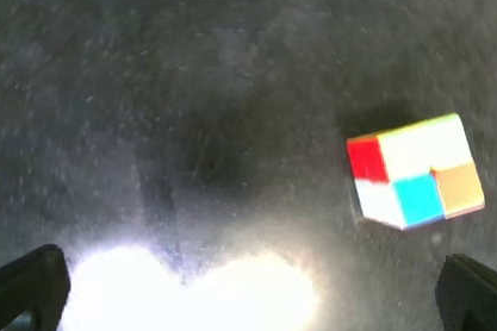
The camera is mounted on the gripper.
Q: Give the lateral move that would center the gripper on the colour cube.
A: 3.3 in right
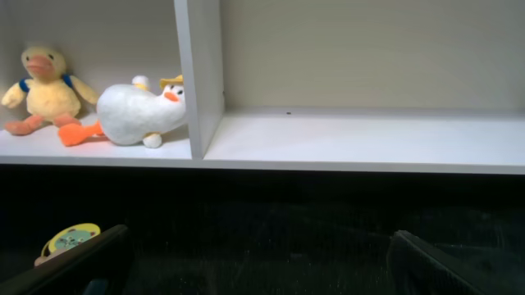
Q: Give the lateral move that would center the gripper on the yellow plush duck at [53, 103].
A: 11.9 in left
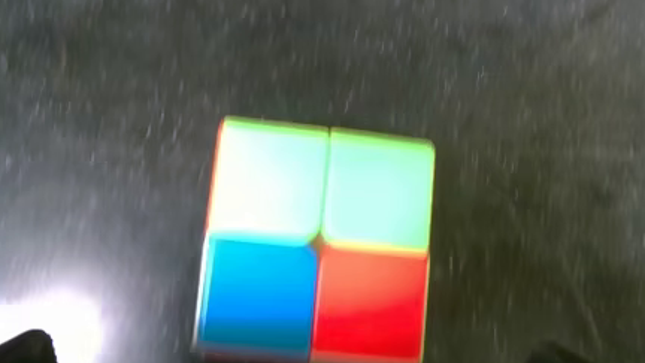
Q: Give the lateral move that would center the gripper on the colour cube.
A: 0.2 in right
